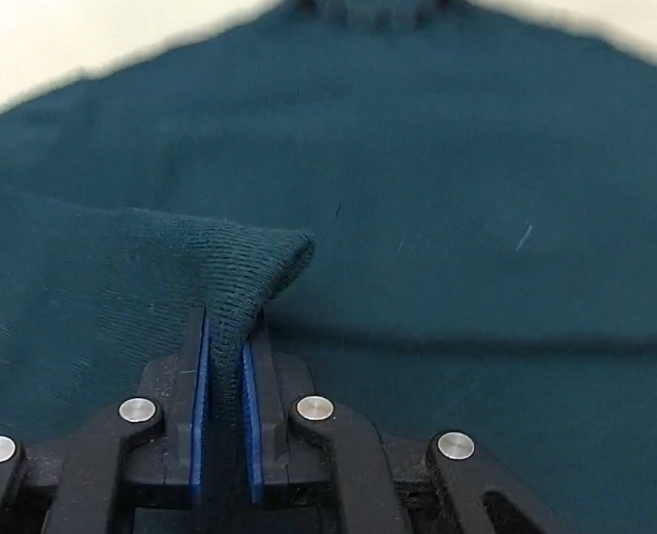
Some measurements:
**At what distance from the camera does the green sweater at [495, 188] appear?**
~15.9 cm

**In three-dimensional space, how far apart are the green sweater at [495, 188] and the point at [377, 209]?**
~4.6 cm

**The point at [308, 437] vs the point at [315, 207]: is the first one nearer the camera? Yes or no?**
yes

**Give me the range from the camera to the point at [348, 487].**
~6.7 cm

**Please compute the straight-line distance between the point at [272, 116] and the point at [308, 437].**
~14.3 cm

